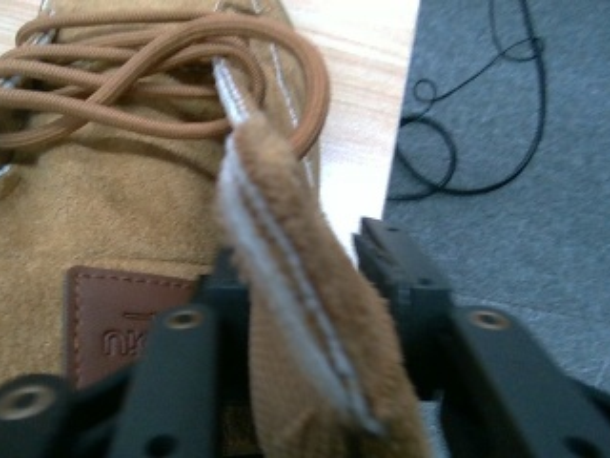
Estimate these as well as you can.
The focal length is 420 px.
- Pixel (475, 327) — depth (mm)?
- 71 mm
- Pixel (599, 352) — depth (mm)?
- 847 mm
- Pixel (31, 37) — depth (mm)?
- 182 mm
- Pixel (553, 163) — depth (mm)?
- 923 mm
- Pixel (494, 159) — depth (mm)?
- 921 mm
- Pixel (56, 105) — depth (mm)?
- 157 mm
